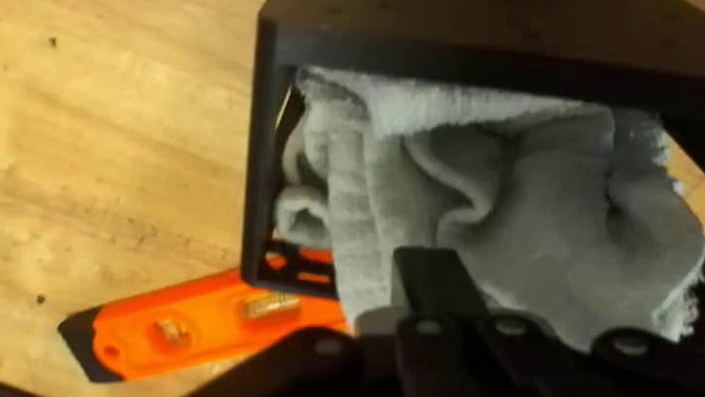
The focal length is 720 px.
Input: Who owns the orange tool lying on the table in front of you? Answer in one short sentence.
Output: I can't tell who owns it from the photo.
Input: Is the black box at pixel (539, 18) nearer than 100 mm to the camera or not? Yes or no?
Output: no
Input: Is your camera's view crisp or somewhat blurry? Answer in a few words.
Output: Somewhat blurry.
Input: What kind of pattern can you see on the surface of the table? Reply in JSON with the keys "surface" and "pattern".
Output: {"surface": "table", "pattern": "wood grain"}
